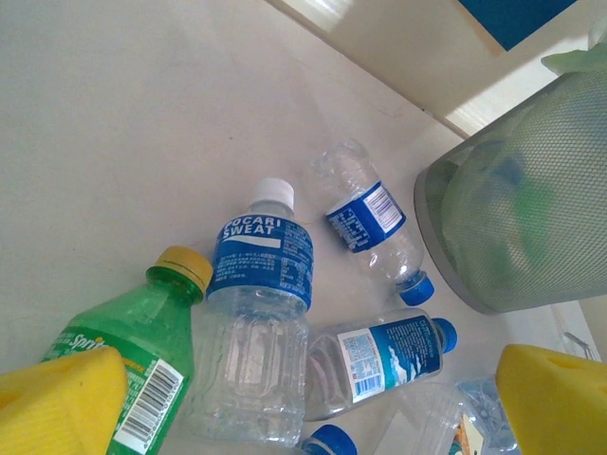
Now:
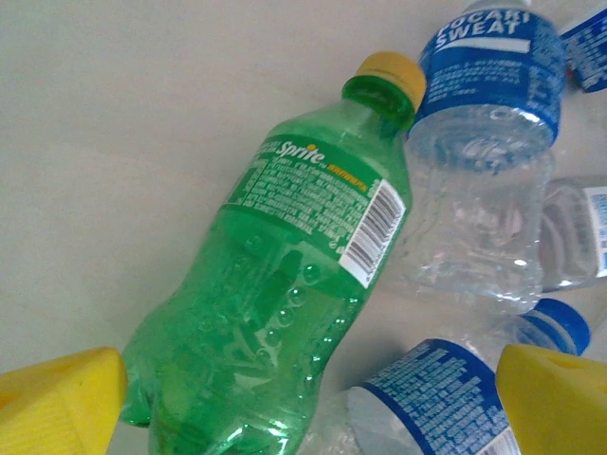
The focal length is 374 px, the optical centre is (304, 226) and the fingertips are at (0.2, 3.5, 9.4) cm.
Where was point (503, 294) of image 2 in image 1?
[265, 437]
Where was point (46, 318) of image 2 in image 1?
out of view
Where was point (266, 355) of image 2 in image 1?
out of view
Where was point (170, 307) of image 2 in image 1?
out of view
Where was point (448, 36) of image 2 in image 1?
[230, 231]
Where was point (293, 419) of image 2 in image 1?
out of view
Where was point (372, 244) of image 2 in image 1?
[149, 415]
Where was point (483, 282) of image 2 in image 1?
[248, 430]
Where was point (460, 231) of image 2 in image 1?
[232, 388]
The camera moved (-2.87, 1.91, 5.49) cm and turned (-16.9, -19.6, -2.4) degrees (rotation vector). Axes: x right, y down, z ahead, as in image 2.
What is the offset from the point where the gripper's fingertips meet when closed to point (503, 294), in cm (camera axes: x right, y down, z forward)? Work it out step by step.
In image 1: (265, 437)
Lens distortion: small
Without the rotation = (265, 437) rotated by (16.9, 19.6, 2.4) degrees = (387, 312)
Parallax in x = 387 - 503 = -116 px
Pixels from centre = 387 - 304 = 83 px
Depth = (focal length · move right - pixels from centre · move ahead) / parallax = (374 · (-2.87) - 83 · 5.49) / (-116) = (-1073.38 - 455.67) / (-116) = -1529.05 / (-116) = 13.2 cm
Right of the camera = (x - centre x) · depth / focal length = (503 - 304) · 13.2 / 374 = 7.0 cm
Down from the camera = (y - centre y) · depth / focal length = (294 - 226) · 13.2 / 374 = 2.4 cm
Offset = (right, down, depth) - fingertips = (7.0, 2.4, 13.2) - (0.2, 3.5, 9.4) = (6.8, -1.1, 3.8) cm
Between the fingers? no
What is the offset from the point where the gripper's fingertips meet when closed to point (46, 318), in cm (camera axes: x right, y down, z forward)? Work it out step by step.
In image 1: out of view, so can't triangulate
Depth ≈ 13.2 cm
Right of the camera = (x - centre x) · depth / focal length = (46 - 304) · 13.2 / 374 = -9.1 cm
Down from the camera = (y - centre y) · depth / focal length = (318 - 226) · 13.2 / 374 = 3.2 cm
Offset = (right, down, depth) - fingertips = (-9.1, 3.2, 13.2) - (0.2, 3.5, 9.4) = (-9.3, -0.3, 3.8) cm
Between the fingers? no
